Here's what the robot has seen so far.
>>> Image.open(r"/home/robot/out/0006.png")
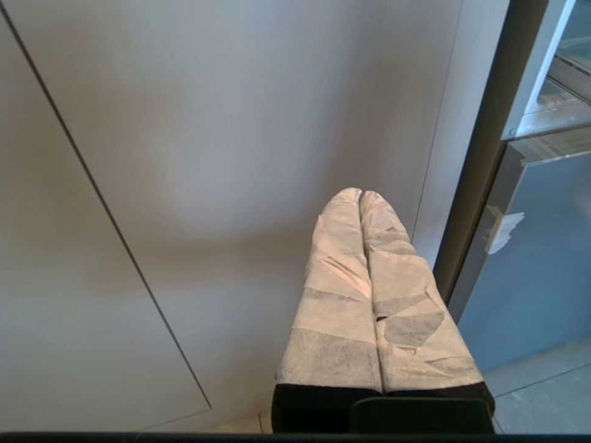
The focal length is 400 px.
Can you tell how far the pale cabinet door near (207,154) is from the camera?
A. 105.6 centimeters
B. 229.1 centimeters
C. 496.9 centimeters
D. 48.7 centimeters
D
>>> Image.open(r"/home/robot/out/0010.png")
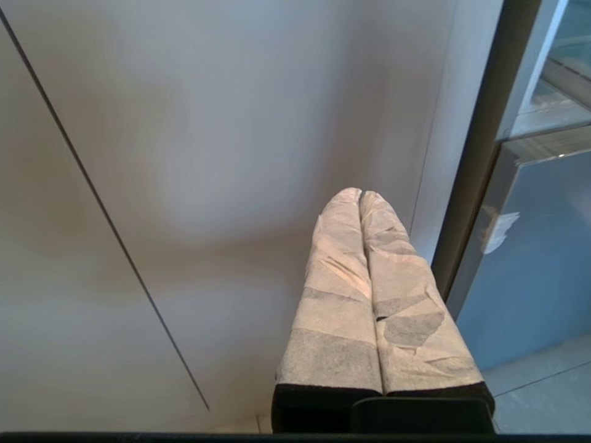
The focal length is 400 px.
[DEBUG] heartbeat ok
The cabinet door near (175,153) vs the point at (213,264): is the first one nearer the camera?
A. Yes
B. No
A
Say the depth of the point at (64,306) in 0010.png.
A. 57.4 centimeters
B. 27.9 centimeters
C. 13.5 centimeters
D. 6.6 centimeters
A
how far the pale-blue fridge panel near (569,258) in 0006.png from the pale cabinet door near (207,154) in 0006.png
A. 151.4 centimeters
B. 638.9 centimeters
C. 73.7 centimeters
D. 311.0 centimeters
C
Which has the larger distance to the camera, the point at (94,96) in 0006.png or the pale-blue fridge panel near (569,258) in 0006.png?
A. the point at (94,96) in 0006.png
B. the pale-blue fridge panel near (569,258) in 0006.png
B
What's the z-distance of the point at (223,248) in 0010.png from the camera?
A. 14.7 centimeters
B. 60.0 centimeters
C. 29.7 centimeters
B
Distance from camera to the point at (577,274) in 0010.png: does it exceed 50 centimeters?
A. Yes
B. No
A
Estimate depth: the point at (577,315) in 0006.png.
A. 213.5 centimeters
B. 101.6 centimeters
B
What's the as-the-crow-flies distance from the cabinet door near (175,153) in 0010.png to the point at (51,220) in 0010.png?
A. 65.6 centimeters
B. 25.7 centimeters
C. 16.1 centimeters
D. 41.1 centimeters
C
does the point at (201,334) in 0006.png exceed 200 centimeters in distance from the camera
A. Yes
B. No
B
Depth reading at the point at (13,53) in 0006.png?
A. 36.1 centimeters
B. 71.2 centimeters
A
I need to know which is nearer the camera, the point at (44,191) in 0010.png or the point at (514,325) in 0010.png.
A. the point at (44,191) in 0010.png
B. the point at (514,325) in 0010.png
A
